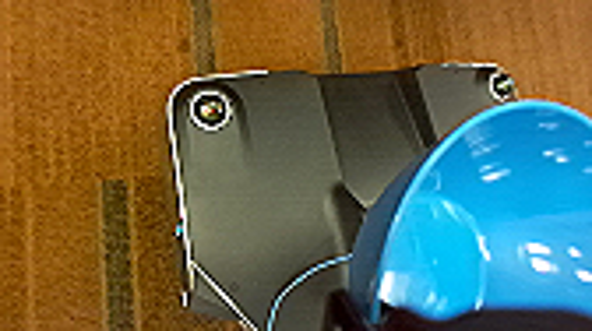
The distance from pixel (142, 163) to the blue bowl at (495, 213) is 68.3 cm.
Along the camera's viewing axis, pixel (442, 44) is 96.0 cm out.
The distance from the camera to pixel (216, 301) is 39.5 cm.
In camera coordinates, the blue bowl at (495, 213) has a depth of 17.8 cm.
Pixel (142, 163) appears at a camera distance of 69.6 cm.
